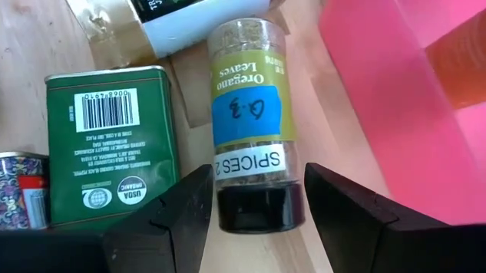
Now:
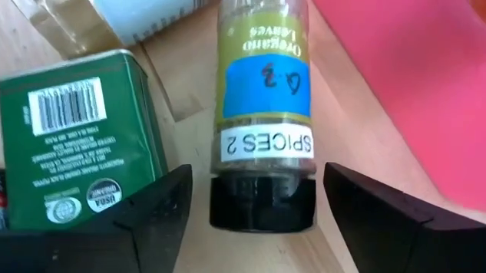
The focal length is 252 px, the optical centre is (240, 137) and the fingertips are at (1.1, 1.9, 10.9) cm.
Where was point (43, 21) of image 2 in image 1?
[100, 41]
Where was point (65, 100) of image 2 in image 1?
[105, 104]
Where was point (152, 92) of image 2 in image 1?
[173, 99]
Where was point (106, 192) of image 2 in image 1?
[133, 187]
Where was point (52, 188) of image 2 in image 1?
[89, 178]
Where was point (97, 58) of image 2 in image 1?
[135, 71]
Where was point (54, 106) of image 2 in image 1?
[96, 108]
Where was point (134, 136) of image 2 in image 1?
[161, 143]
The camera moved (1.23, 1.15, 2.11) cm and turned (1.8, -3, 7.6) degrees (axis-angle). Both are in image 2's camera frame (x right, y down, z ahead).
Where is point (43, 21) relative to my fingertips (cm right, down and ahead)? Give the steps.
Match in image 1: (100, 41)
Lens distortion: small
Without the rotation = (100, 41) rotated by (-1.8, 3, -7.6) degrees = (108, 70)
Disparity in x = 108 - 43 = 65 px
Pixels from centre = 108 - 240 = -132 px
Depth = (focal length · move right - pixels from centre · move ahead) / disparity = (252 · 1.23 - (-132) · 2.11) / 65 = (309.96 - (-278.52)) / 65 = 588.48 / 65 = 9.1 cm
Right of the camera = (x - centre x) · depth / focal length = (43 - 240) · 9.1 / 252 = -7.1 cm
Down from the camera = (y - centre y) · depth / focal length = (21 - 137) · 9.1 / 252 = -4.2 cm
Offset = (right, down, depth) - fingertips = (-7.1, -4.2, 9.1) - (1.1, 1.9, 10.9) = (-8.2, -6.1, -1.8) cm
Would closing now pinch that exact spot? no
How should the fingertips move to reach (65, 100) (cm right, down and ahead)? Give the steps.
Match in image 1: (105, 104)
Lens distortion: small
Without the rotation = (105, 104) rotated by (-1.8, 3, -7.6) degrees = (119, 129)
Disparity in x = 119 - 65 = 54 px
Pixels from centre = 119 - 240 = -121 px
Depth = (focal length · move right - pixels from centre · move ahead) / disparity = (252 · 1.23 - (-121) · 2.11) / 54 = (309.96 - (-255.31)) / 54 = 565.27 / 54 = 10.5 cm
Right of the camera = (x - centre x) · depth / focal length = (65 - 240) · 10.5 / 252 = -7.3 cm
Down from the camera = (y - centre y) · depth / focal length = (100 - 137) · 10.5 / 252 = -1.5 cm
Offset = (right, down, depth) - fingertips = (-7.3, -1.5, 10.5) - (1.1, 1.9, 10.9) = (-8.4, -3.4, -0.4) cm
Would closing now pinch that exact spot? no
